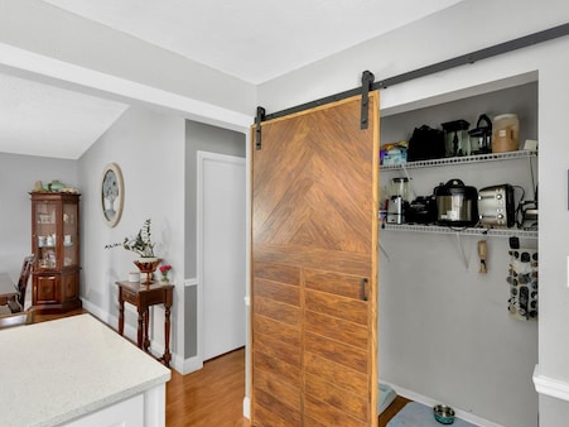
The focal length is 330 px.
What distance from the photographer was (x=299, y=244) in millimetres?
1967

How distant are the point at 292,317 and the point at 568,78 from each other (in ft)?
5.72

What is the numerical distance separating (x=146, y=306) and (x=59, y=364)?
1977 millimetres

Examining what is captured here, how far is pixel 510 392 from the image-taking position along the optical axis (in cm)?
201

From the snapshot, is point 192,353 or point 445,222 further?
point 192,353

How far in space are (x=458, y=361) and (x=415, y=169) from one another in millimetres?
1426

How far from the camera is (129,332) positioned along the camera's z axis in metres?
4.03

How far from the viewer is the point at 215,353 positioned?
3.46 metres

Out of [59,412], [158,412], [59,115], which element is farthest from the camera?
[59,115]

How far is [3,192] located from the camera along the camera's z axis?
5183 millimetres

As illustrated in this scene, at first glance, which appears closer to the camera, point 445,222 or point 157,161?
point 445,222

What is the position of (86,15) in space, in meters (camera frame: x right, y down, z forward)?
(-0.94, -0.94, 1.63)

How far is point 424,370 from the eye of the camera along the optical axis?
7.94 ft

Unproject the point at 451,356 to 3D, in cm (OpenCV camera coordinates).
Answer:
(121, 104, 227)

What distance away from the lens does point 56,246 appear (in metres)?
5.17

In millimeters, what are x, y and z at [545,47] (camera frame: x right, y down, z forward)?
(994, -630, 1185)

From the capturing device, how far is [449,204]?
2.02 meters

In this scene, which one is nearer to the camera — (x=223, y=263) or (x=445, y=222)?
(x=445, y=222)

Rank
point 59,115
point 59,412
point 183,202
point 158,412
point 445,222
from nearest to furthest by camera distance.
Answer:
point 59,412 → point 158,412 → point 445,222 → point 183,202 → point 59,115

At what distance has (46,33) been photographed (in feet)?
5.02

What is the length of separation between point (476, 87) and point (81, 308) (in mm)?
5960

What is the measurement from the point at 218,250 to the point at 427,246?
6.85ft

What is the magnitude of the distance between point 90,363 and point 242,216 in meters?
2.52
